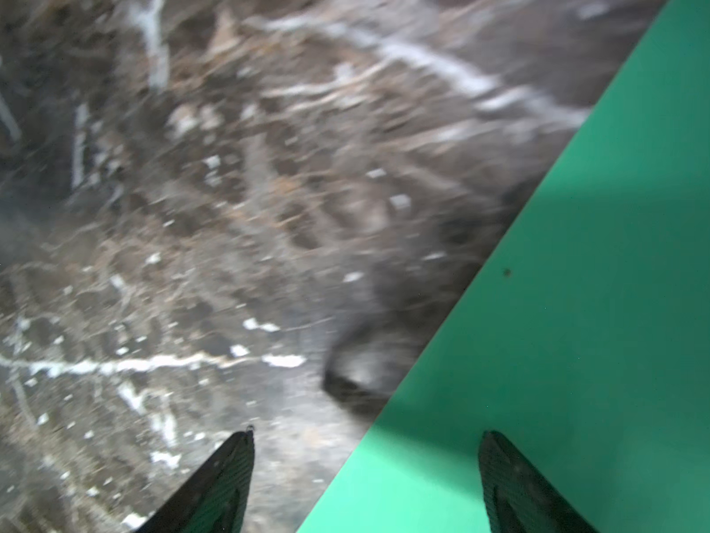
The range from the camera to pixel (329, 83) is 4.1 inches.
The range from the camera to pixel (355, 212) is 4.2 inches.
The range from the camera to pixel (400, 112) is 3.8 inches.
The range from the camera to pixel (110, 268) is 6.2 inches.
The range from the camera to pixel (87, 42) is 5.8 inches.
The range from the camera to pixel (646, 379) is 3.1 inches.
